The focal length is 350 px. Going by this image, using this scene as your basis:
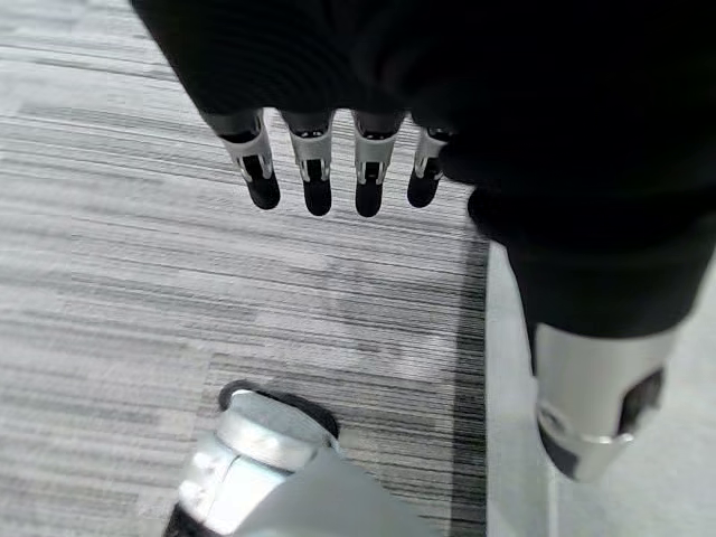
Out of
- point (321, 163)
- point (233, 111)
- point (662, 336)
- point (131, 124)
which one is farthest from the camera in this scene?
point (131, 124)

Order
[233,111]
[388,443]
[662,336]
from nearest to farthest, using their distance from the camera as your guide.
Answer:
1. [662,336]
2. [233,111]
3. [388,443]

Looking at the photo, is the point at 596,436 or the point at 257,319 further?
the point at 257,319

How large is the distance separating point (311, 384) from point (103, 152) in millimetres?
564

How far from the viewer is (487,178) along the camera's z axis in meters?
0.07

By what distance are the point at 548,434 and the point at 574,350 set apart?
0.03 metres

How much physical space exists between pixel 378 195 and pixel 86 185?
2.126 ft

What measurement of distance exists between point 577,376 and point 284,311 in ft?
1.73

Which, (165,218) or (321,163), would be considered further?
(165,218)

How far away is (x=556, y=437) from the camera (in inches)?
3.55

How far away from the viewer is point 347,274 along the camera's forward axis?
23.60 inches

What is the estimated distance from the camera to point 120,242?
58.9 cm

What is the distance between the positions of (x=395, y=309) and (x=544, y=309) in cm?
51.6

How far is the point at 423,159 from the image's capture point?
152 mm

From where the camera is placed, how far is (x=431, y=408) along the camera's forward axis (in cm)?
54.5

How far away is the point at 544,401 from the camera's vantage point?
9.1 cm

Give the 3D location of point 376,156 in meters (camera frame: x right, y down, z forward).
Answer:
(0.005, -0.065, 0.171)

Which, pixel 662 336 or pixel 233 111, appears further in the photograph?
pixel 233 111

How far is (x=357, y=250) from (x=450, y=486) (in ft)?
1.28

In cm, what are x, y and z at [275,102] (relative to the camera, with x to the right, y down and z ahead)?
(-2.3, -4.7, 8.8)

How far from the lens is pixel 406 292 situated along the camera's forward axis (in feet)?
1.97

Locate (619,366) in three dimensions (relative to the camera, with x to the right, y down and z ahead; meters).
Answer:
(0.052, 0.016, 0.073)

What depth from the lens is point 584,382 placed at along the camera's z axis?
7.8 centimetres
